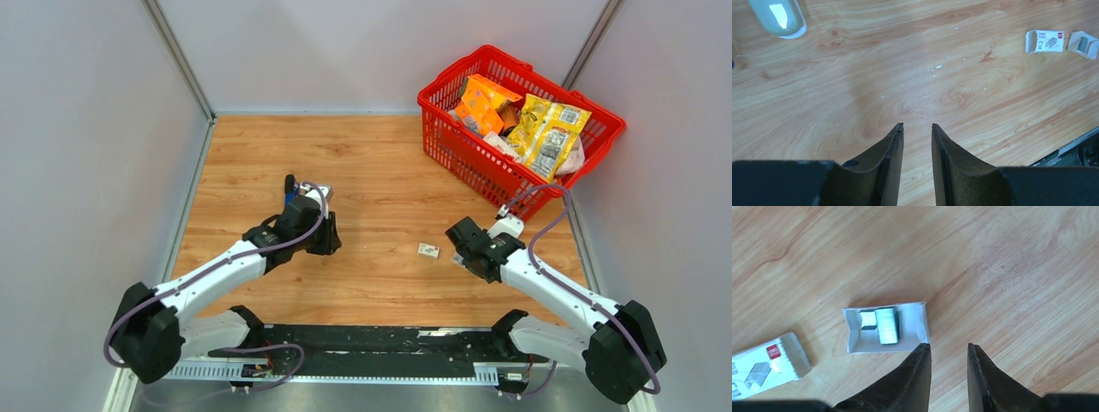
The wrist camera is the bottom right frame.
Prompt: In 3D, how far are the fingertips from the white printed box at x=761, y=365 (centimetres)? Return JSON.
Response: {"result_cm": 12.2}

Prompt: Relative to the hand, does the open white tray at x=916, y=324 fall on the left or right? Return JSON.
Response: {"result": "left"}

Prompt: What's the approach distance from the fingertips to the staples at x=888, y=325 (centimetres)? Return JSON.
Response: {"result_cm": 3.4}

